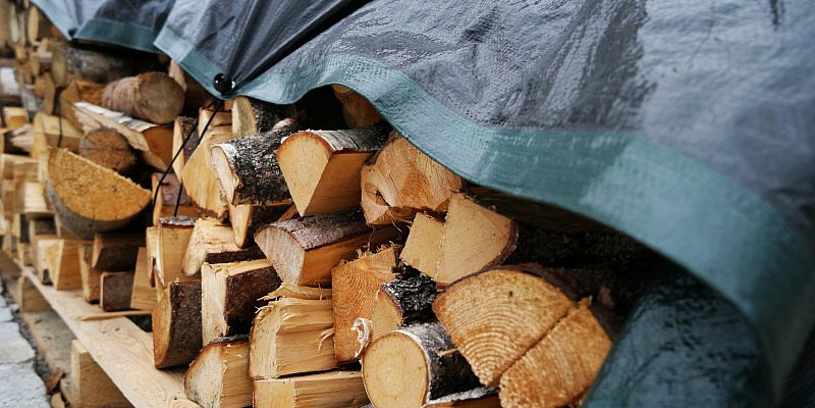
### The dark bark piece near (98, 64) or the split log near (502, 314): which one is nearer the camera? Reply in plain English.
Pretty sure it's the split log.

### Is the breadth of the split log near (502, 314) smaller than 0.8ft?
yes

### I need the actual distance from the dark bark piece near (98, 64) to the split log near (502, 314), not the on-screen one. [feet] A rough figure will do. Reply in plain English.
I'd say 5ft.

